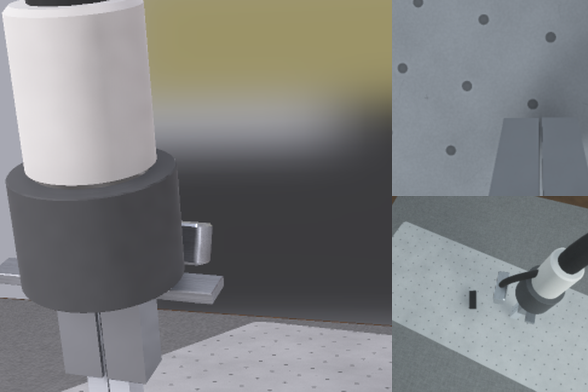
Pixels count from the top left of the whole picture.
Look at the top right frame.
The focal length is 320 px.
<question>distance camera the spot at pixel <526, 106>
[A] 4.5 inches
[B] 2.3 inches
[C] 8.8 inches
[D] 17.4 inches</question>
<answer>[A]</answer>
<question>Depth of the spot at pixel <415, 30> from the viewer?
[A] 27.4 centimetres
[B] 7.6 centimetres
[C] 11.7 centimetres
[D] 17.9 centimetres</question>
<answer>[C]</answer>
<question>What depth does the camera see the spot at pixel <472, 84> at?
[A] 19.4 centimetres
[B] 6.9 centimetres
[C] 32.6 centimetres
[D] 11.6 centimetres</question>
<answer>[D]</answer>
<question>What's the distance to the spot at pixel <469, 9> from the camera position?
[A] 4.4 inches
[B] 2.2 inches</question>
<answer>[A]</answer>
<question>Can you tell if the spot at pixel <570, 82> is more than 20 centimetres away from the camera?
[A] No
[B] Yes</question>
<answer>[A]</answer>
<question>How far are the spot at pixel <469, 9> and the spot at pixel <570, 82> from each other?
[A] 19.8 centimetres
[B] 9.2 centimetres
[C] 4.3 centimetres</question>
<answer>[C]</answer>
